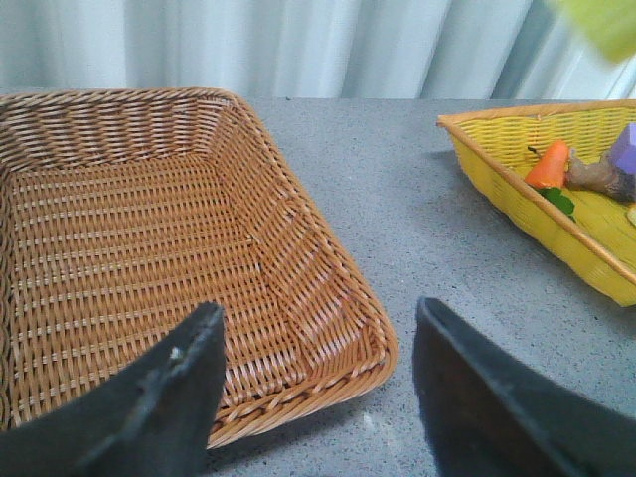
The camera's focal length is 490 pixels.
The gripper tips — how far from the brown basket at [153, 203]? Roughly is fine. 32cm
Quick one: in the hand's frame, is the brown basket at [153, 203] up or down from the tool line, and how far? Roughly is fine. down by 6cm
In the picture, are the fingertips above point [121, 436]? yes
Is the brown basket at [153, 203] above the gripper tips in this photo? yes
